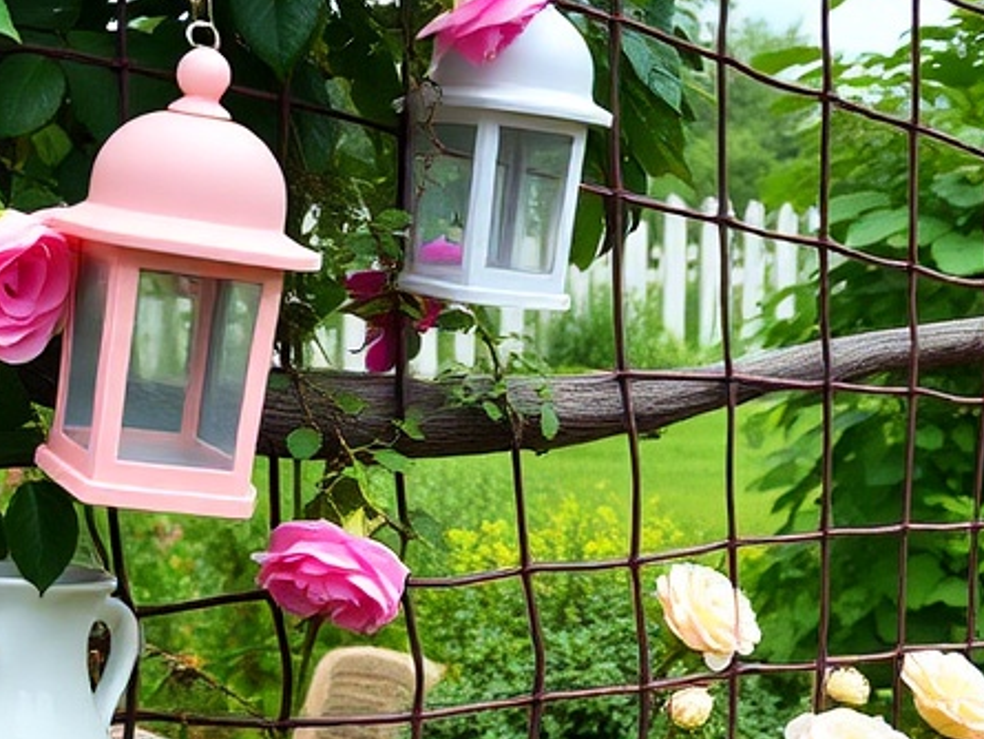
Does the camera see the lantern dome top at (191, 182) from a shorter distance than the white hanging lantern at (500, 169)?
Yes
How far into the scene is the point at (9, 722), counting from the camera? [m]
About 1.212 m
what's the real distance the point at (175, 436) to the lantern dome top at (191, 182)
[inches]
About 5.0 in
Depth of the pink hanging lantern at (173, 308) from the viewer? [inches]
About 44.8 in
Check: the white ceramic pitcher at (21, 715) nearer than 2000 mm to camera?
Yes
